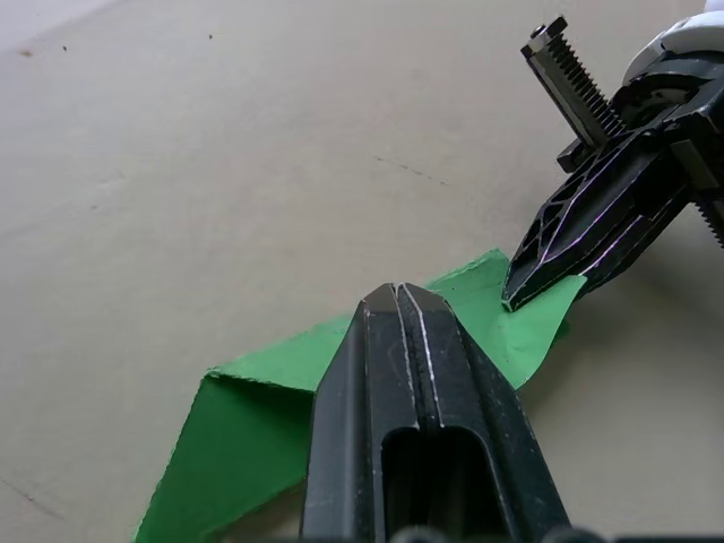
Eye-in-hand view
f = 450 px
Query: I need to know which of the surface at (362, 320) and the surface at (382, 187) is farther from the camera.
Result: the surface at (382, 187)
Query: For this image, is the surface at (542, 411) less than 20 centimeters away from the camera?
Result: yes
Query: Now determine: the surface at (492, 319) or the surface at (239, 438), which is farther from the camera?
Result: the surface at (492, 319)
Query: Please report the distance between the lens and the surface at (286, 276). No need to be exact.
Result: 16 centimeters
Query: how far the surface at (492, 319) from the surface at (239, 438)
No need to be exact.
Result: 9 centimeters
